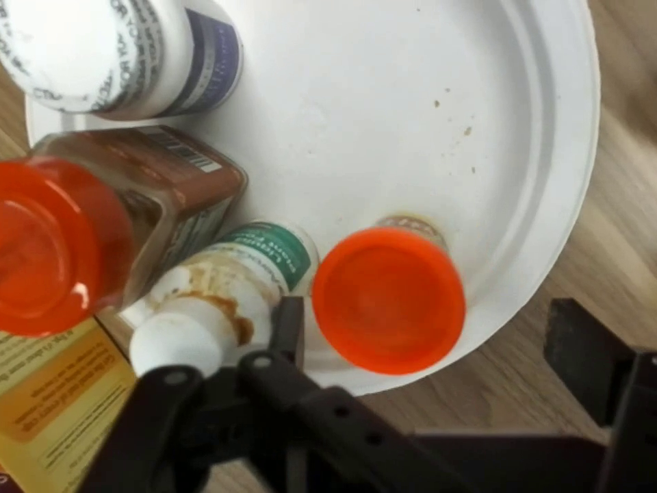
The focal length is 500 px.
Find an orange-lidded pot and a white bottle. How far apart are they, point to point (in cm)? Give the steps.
Orange-lidded pot: pixel (387, 285), depth ≈ 16.6 cm
White bottle: pixel (208, 305), depth ≈ 13.9 cm
Gap in the image plane ≈ 5.3 cm
Depth gap = 16.6 - 13.9 = 2.7 cm
Total distance = √(gap in the image plane² + depth gap²) = √(5.3² + 2.7²) = 5.9 cm
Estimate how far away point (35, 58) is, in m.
0.129
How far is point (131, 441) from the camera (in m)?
0.091
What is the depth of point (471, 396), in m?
0.233
